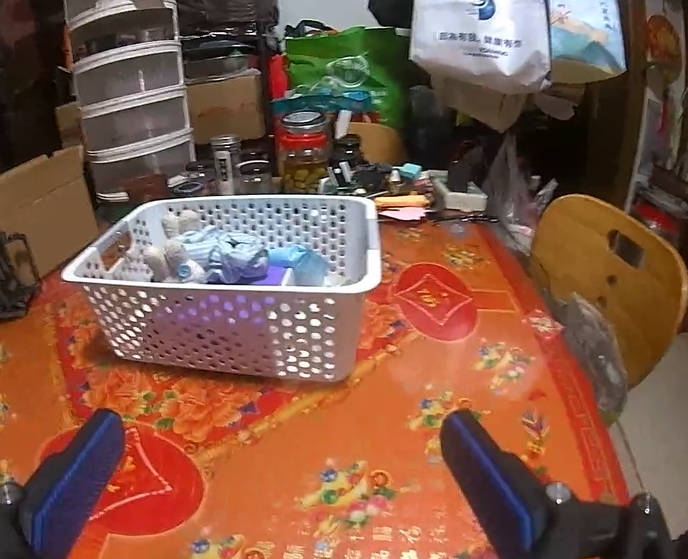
Give the depth of the white perforated basket near (226, 335) relative to the camera. Measure in centimetres. Write numbers in words. Thirty-one centimetres.
Give the depth of the spot at (402, 491) relative to the camera. Measure in centimetres. Write numbers in words. Twenty-six centimetres.
Give the depth of the spot at (256, 274) relative to the camera. Measure in centimetres. Write numbers in words. Thirty-six centimetres.
